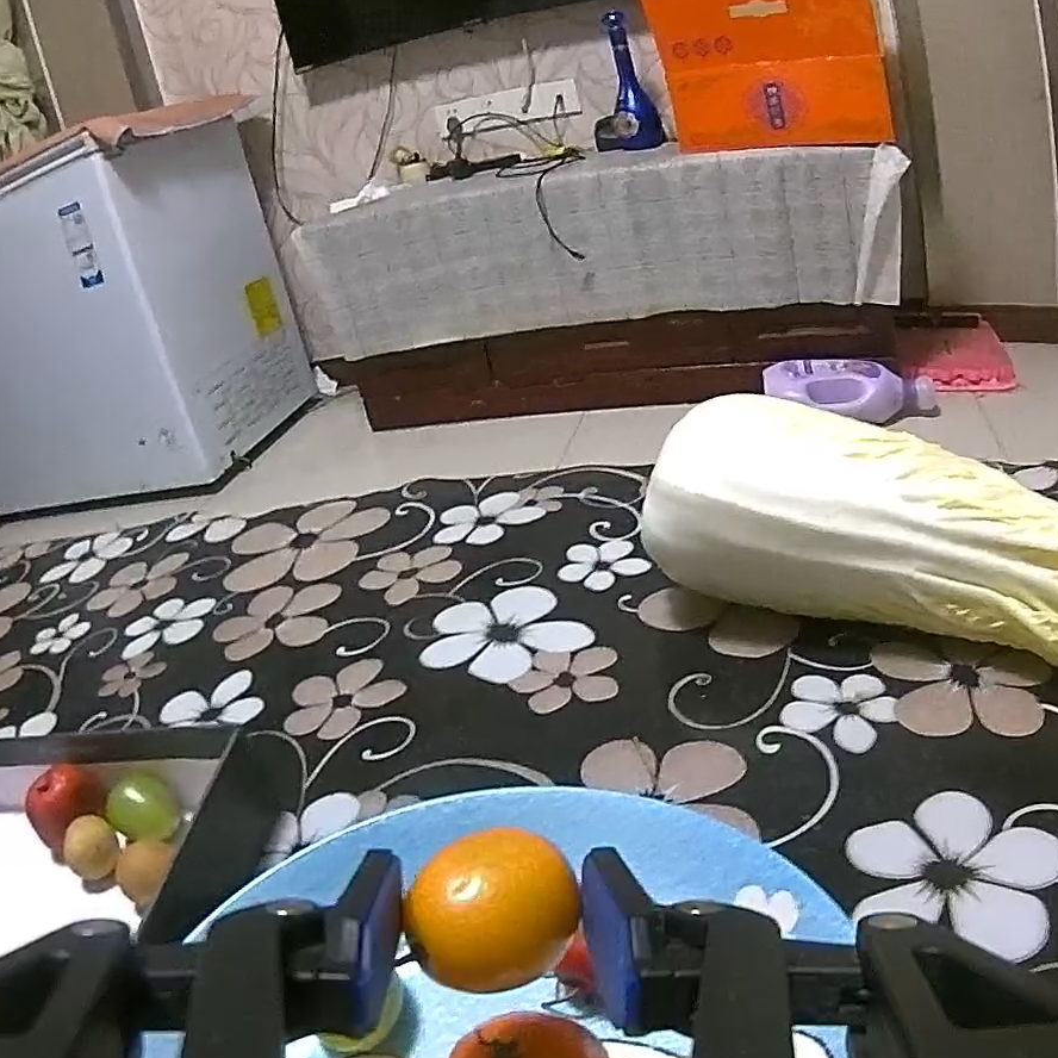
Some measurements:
### If the image were flipped left-to-right, on which side of the red apple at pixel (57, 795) would the orange at pixel (495, 908) be, left or right?
left

### In a depth map from this camera where larger values mean farther, would the red apple have a smaller value than the orange at pixel (495, 908)?
no

### If the image is turned a quarter turn counterclockwise, does the red apple end up higher or lower than the orange at pixel (495, 908)?
lower

